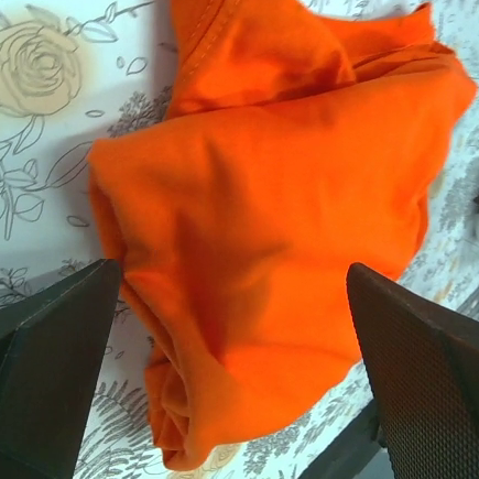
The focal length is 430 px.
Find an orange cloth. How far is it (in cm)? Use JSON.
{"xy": [290, 165], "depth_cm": 15.9}
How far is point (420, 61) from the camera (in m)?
0.221
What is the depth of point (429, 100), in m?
0.197
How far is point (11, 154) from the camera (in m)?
0.127
